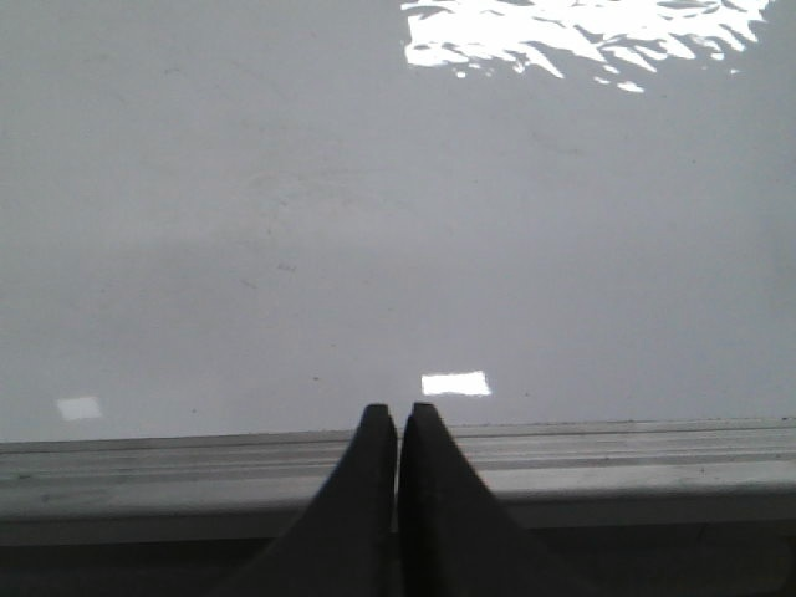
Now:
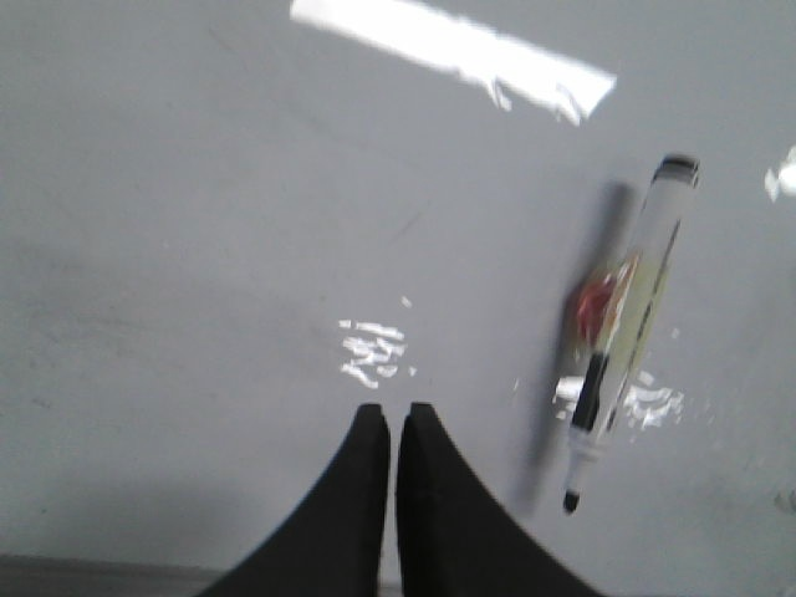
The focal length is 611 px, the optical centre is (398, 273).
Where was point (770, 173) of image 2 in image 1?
out of view
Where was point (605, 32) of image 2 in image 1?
out of view
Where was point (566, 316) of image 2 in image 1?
out of view
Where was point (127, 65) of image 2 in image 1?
out of view
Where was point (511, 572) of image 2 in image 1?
on the gripper
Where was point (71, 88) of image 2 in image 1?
out of view
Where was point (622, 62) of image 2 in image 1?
out of view
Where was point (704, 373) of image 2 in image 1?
out of view
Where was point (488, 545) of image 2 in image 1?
on the gripper
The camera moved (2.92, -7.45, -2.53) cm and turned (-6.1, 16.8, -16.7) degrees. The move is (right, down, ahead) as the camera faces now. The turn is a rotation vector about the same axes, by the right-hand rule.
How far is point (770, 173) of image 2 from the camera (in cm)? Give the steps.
In image 1: out of view, so can't triangulate
Depth by eye ≈ 27.0 cm
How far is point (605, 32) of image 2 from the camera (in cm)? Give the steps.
In image 1: out of view, so can't triangulate
Depth by eye ≈ 23.8 cm
